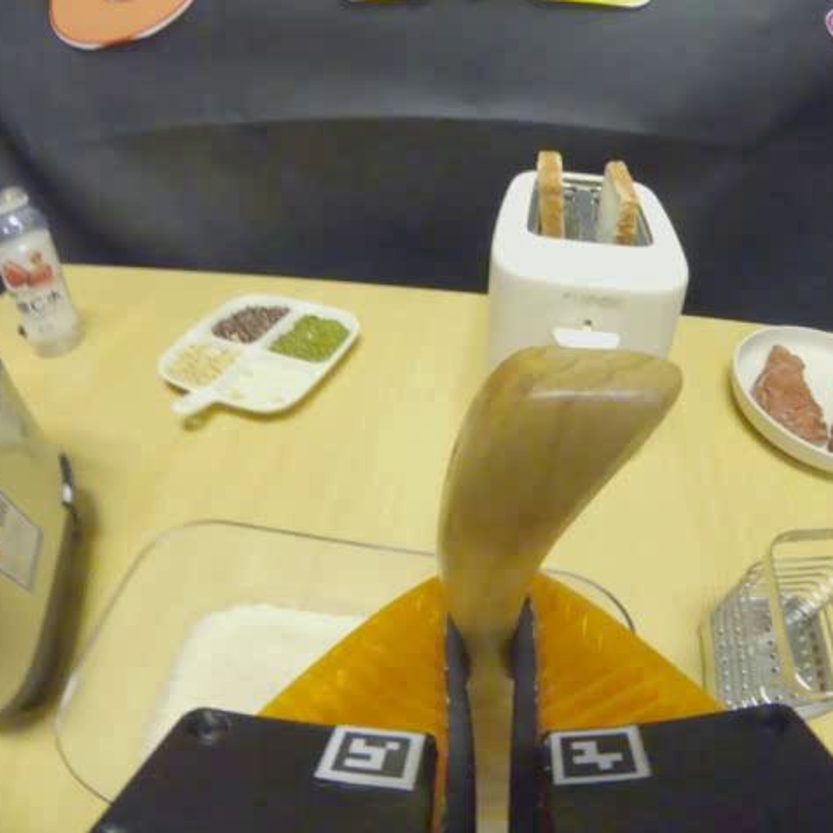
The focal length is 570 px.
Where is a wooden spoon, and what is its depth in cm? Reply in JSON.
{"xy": [550, 451], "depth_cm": 8.6}
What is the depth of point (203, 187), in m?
0.66
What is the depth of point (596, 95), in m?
0.57
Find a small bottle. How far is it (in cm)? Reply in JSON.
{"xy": [32, 271], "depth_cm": 41.7}
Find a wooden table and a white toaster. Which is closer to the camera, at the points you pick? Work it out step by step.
Wooden table: pixel (393, 451), depth: about 41.4 cm
White toaster: pixel (585, 276), depth: about 32.1 cm
Compare the depths: 32.1 < 41.4
Closer: white toaster
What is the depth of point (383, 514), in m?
0.36
